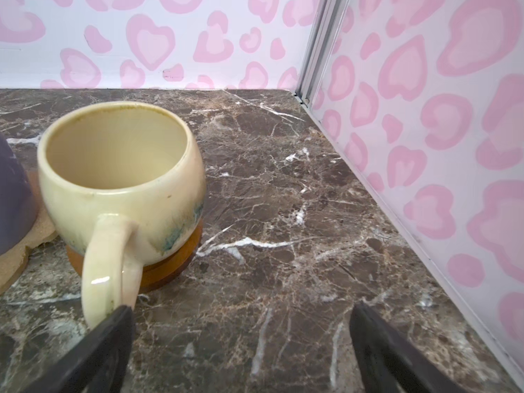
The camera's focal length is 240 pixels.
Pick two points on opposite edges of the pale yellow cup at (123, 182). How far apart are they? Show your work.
Physical size ≈ 11.1 cm
Edges: (96, 104), (152, 263)
Size in the image = √((152 − 96)² + (263 − 104)²) = 169 px
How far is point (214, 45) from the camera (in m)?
0.408
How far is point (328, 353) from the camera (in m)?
0.169
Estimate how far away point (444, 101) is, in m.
0.272
